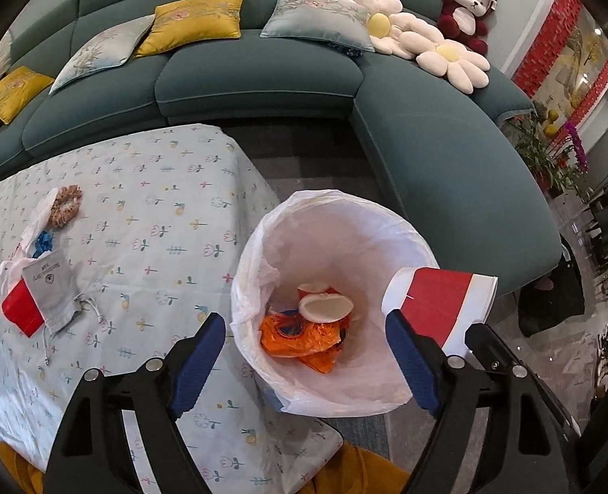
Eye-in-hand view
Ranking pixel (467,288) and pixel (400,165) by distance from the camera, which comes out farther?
Pixel (400,165)

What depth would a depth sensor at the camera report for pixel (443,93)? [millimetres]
Roughly 718 mm

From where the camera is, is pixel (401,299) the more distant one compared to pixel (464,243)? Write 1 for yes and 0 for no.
0

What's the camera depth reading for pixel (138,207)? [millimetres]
Roughly 275 mm

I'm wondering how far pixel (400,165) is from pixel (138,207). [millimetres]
Roughly 558 mm

